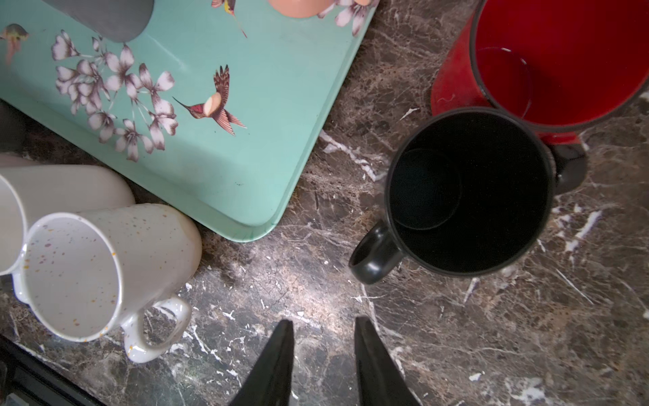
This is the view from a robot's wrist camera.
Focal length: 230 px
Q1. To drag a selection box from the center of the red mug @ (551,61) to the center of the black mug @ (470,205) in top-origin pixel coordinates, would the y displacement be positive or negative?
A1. positive

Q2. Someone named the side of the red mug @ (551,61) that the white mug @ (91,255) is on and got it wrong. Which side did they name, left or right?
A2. right

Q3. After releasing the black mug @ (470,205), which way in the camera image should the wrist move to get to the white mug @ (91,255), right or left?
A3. left

